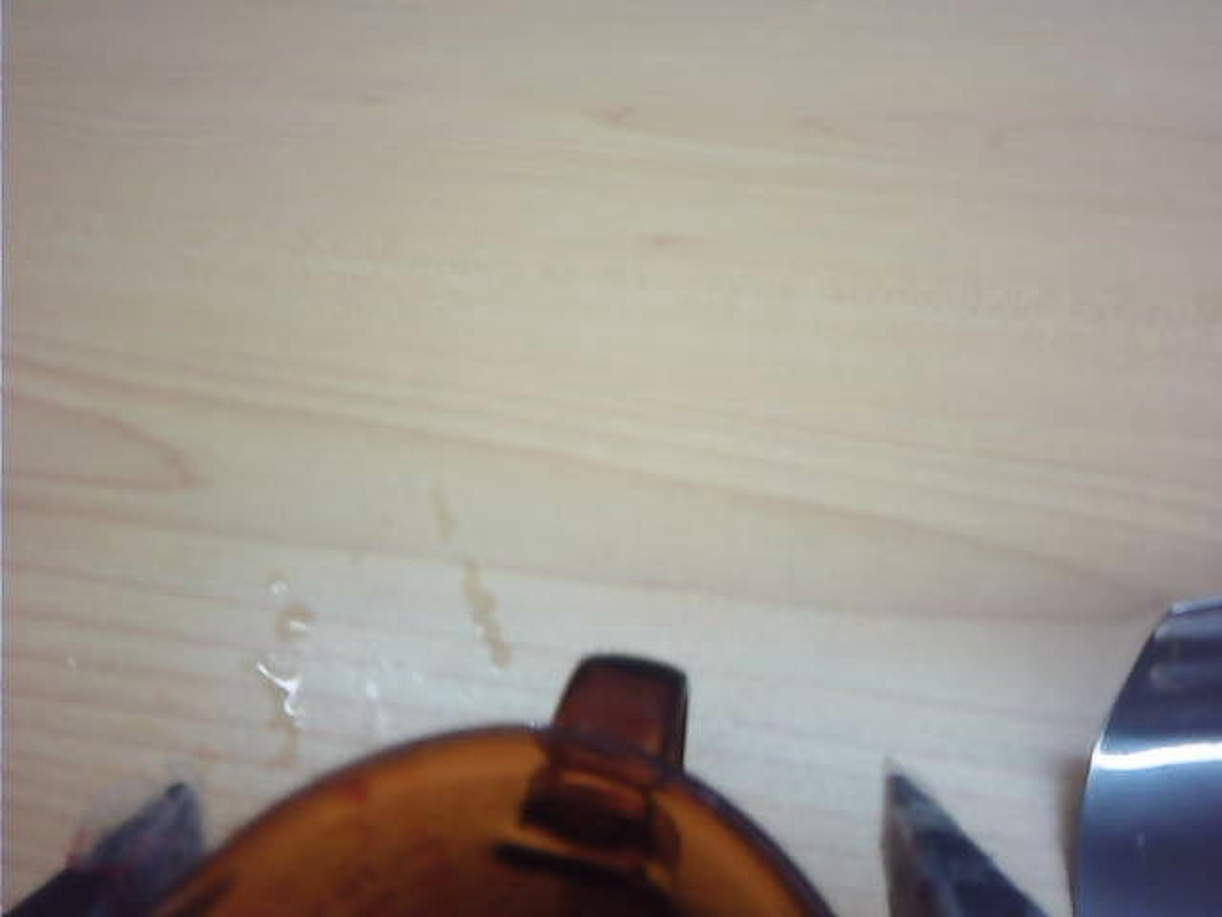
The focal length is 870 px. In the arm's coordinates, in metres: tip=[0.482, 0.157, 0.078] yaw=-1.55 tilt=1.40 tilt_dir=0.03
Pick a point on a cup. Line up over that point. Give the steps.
Cup: at (497, 841)
Going straight down, the gripper lands at: (540, 793)
Error right in the picture ≈ -0.002 m
Error up in the picture ≈ -0.011 m
Picture right, in the arm's axes = (cos(yaw), sin(yaw)) = (cos(-1.55), sin(-1.55)) = (0.021, -1.000)
Picture up, in the arm's axes = (-sin(yaw), cos(yaw)) = (1.000, 0.021)
Move = error right * picture right + error up * picture up = -0.002 * (0.021, -1.000) + (-0.011) * (1.000, 0.021) = (-0.011, 0.002) m
Target = tip + move = (0.482, 0.157) + (-0.011, 0.002) = (0.471, 0.159) m
Length of the move = sqrt((-0.011)^2 + 0.002^2) = 0.011 m
Lined up before moving (within 0.02 m)? 0.011 < 0.02, so yes
